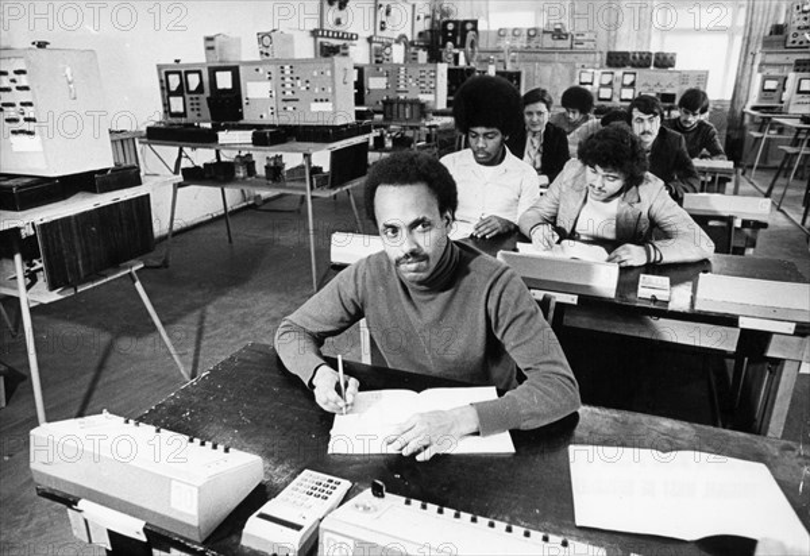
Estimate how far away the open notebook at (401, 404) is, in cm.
114.8
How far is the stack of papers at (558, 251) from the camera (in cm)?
217.4
